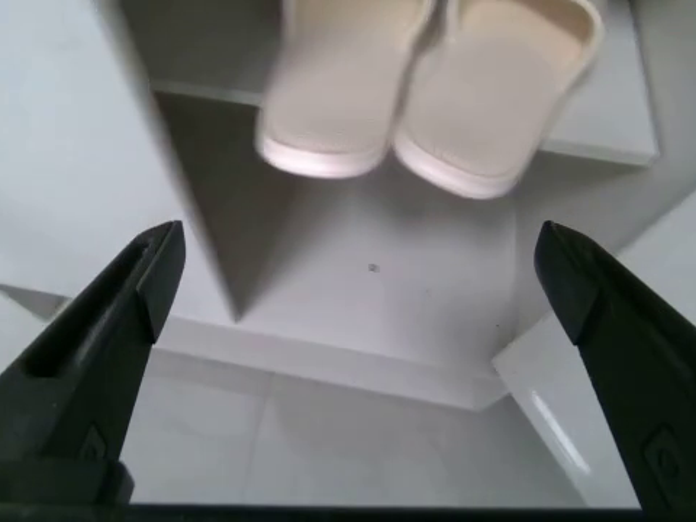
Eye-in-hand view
between the spot at (171, 41) and the cream slippers @ (428, 87) which is further from camera
Reply in plain English. Answer: The spot at (171, 41), it's more distant.
Tell me the distance from the viewpoint to the spot at (345, 209). Reply in plain English. Answer: The spot at (345, 209) sits about 51.7cm away.
Camera-to-spot at (321, 70) range? Reply in plain English. Answer: Its depth is about 28.0cm.
How far is the spot at (150, 245) from me, looking through this camera? Reply in plain English. Answer: The spot at (150, 245) sits about 10.8cm away.
camera to the spot at (210, 305) distance pls
Reply in plain English. Answer: Somewhere near 41.8cm.
Quick check: how far is the cream slippers @ (428, 87) from the spot at (113, 286)? Reply in plain English. Answer: It's about 22.7cm.
Can you tell me whether the spot at (176, 255) or the spot at (113, 286) is closer to the camera? Reply in plain English. Answer: It's the spot at (113, 286).
